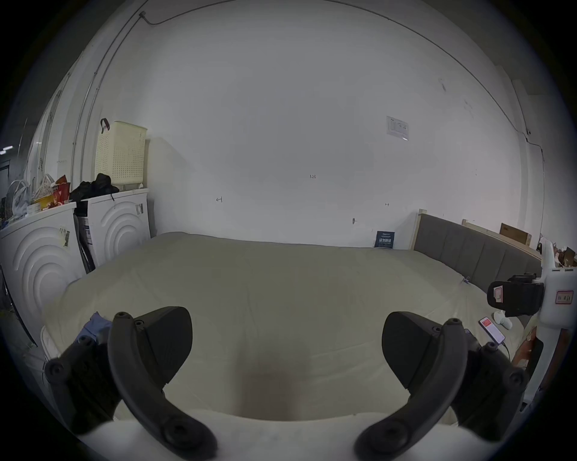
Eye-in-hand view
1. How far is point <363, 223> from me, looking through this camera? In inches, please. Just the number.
46.8
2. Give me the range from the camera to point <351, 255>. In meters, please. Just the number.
0.989
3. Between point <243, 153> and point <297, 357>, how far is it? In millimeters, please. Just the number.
1125
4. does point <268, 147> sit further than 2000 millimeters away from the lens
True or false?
false
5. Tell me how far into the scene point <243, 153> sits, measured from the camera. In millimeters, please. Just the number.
1037
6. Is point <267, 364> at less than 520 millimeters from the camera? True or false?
true
